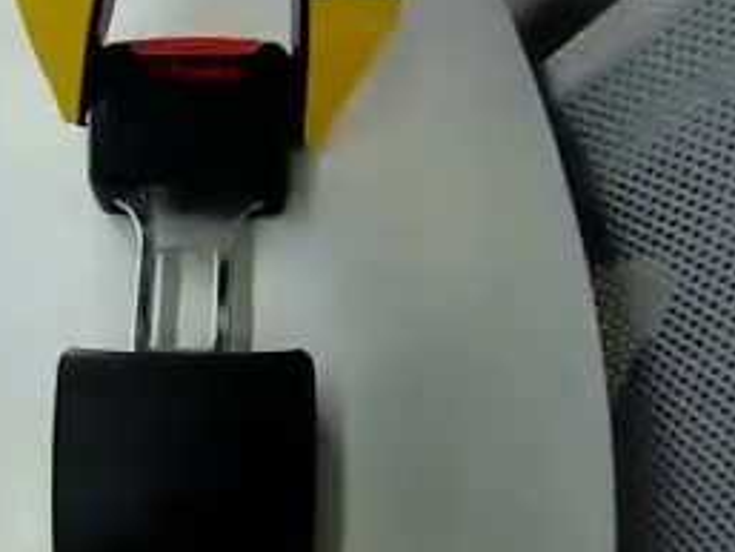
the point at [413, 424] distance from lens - 14.0 cm
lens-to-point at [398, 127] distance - 16.8 cm
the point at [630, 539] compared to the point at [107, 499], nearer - the point at [107, 499]
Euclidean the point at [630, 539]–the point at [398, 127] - 13.9 cm
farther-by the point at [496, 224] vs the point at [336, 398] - 2.7 cm
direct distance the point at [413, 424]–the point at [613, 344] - 8.0 cm
